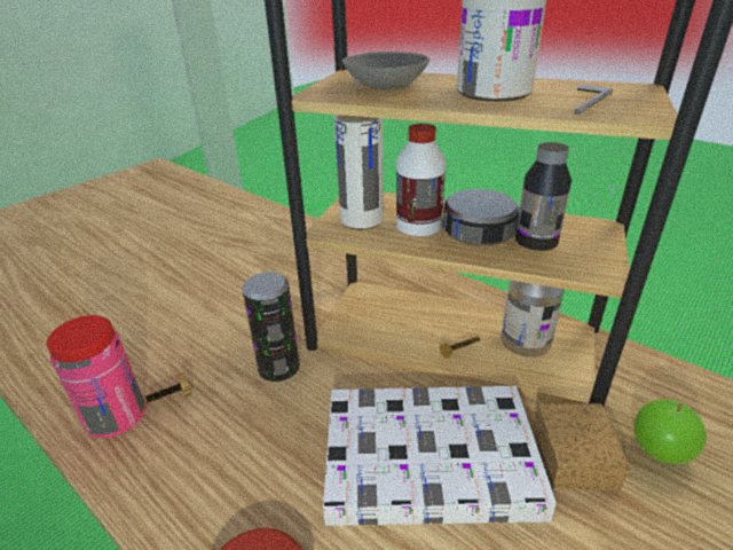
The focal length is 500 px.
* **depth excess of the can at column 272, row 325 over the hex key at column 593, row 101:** 12 centimetres
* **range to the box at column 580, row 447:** 49 centimetres
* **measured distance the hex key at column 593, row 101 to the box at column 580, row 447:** 33 centimetres
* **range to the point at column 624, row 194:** 58 centimetres
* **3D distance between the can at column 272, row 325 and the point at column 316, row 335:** 10 centimetres
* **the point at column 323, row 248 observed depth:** 59 centimetres
